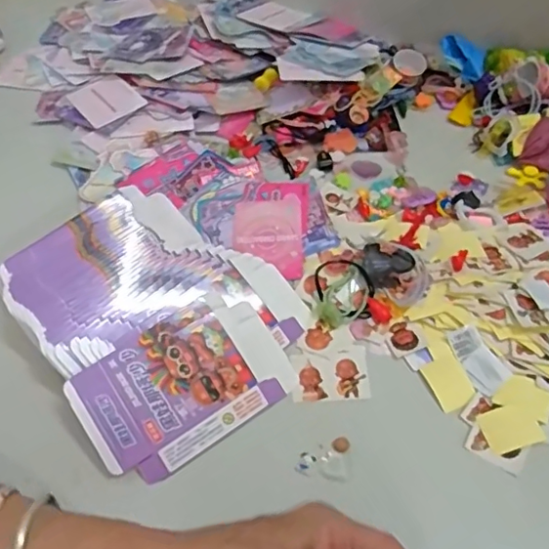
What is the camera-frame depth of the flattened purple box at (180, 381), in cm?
41.0
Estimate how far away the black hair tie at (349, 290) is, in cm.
46.8
